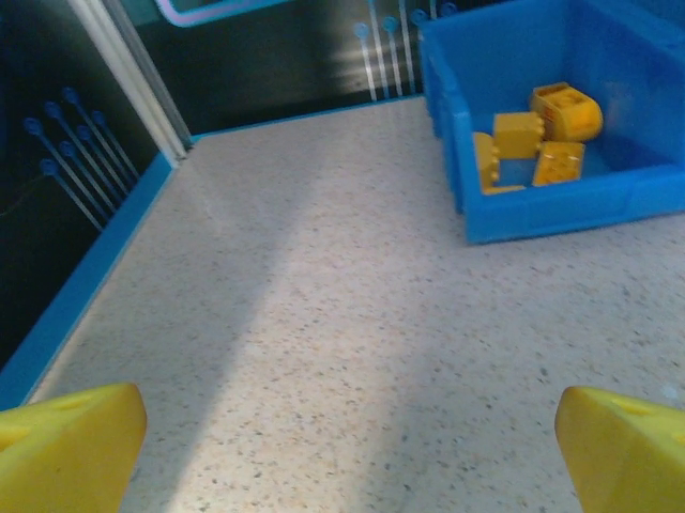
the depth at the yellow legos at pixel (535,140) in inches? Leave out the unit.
15.1
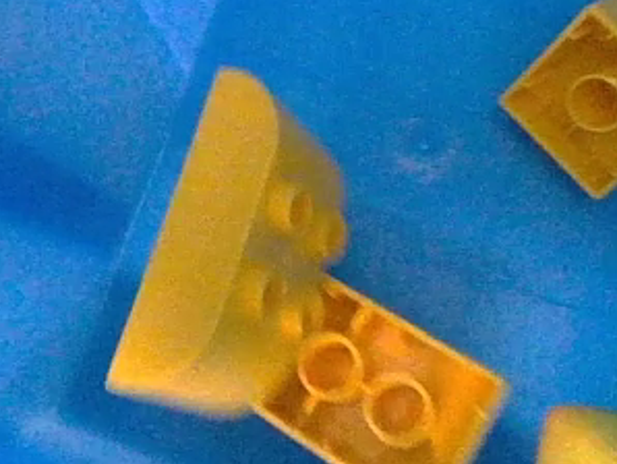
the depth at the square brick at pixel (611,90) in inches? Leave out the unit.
7.2
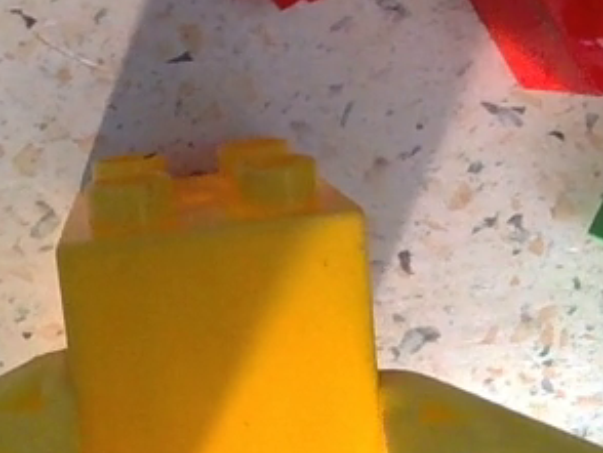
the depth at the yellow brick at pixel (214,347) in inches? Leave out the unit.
3.3
